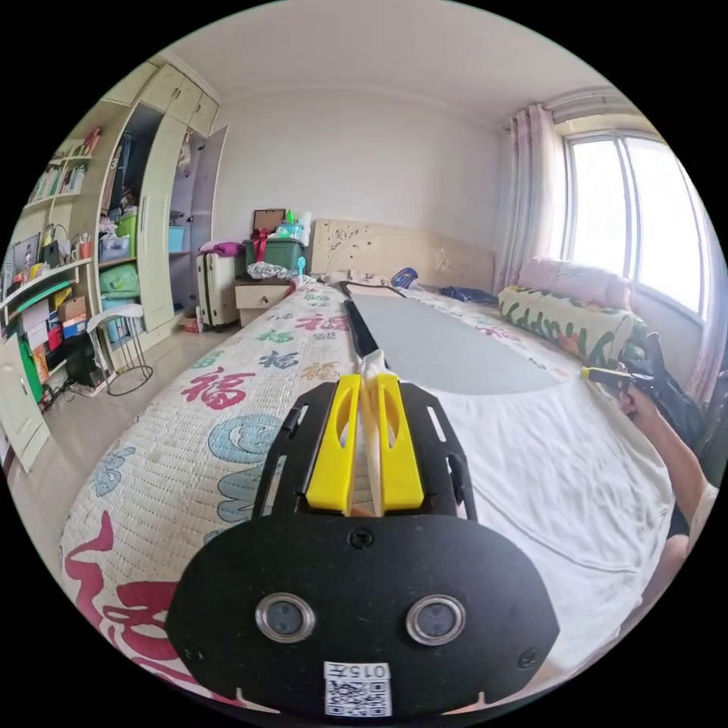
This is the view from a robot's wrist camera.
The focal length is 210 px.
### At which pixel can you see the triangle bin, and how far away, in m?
The camera can't see the triangle bin from here.

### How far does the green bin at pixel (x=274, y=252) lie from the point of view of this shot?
I'd estimate 2.02 meters.

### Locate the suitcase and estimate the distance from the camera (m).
(x=216, y=286), 1.94 meters

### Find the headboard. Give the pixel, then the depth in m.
(x=395, y=249), 2.55 meters

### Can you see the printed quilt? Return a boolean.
true

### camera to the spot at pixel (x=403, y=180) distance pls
2.12 meters, roughly.

